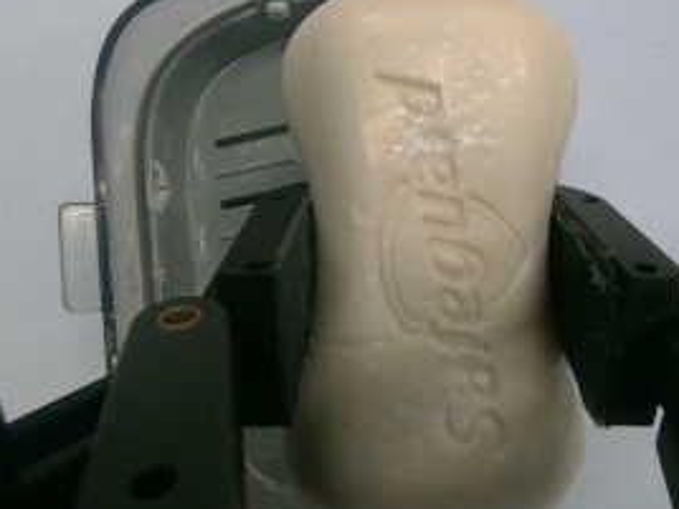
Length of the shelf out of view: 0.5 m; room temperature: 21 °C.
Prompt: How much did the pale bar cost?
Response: Can't tell from the photo.

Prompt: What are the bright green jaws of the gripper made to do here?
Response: The gripper's jaws are black rather than bright green, and they are placed on either side of an object.

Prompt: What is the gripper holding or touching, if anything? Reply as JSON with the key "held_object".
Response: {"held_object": "bar of soap"}

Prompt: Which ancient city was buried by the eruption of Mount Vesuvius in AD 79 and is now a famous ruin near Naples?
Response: Pompeii was buried by the eruption of Mount Vesuvius in AD 79.

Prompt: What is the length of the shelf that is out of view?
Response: The shelf that is out of view is 0.5 m long.

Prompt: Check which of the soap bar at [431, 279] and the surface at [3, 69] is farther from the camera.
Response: The surface at [3, 69].

